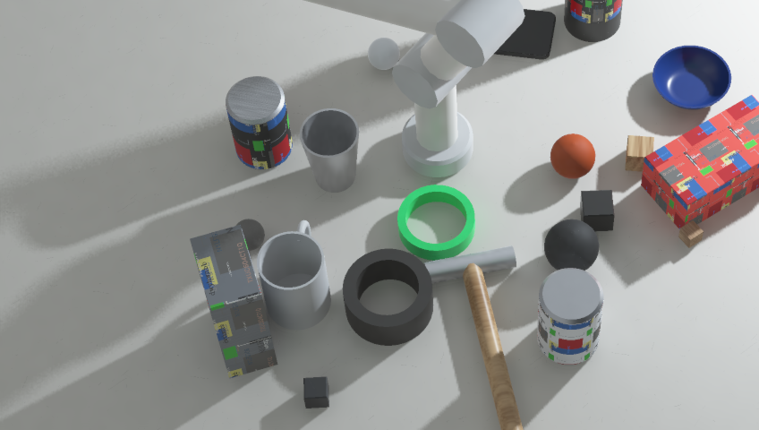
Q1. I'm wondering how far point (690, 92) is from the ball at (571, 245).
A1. 1 ft.

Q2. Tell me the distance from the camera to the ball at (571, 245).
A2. 7 ft.

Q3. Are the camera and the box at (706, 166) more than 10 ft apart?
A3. No.

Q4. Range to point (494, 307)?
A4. 7 ft.

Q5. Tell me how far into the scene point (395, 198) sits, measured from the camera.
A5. 7 ft.

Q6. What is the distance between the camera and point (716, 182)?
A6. 7 ft.

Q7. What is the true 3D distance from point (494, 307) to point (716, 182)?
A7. 1 ft.

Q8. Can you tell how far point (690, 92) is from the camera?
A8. 7 ft.

